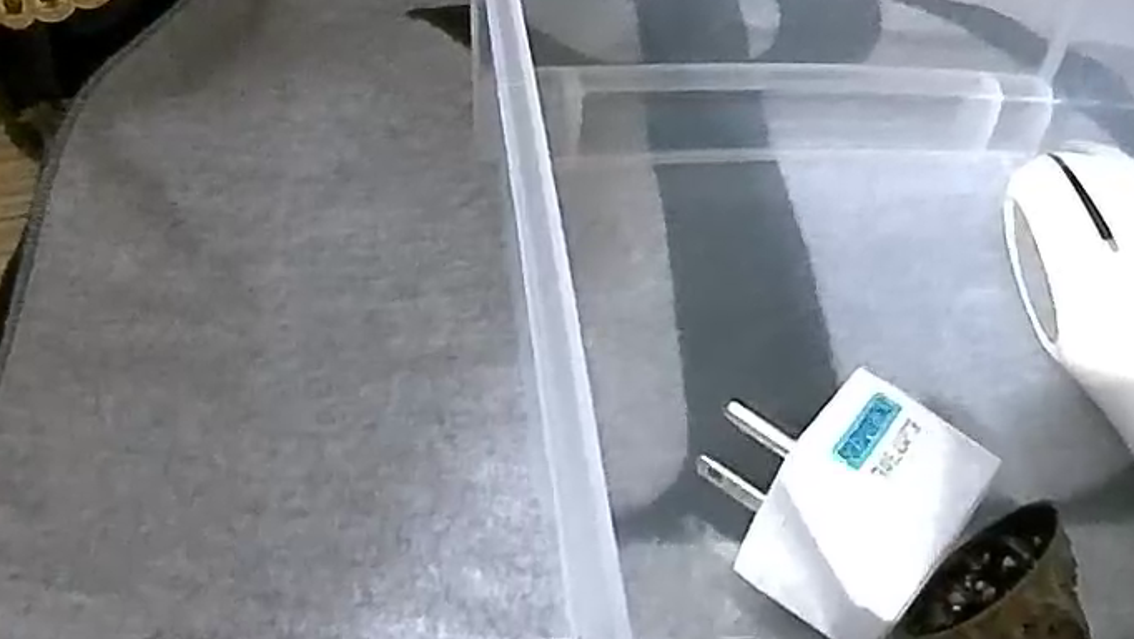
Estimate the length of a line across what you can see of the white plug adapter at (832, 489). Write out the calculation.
Real span ≈ 4.2 cm
Edges: (761, 591), (902, 390)
Span in the image = sqrt((902 - 761)^2 + (591 - 390)^2) = 246 px
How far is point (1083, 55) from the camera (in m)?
0.242
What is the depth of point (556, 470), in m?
0.112
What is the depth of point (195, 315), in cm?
21.1
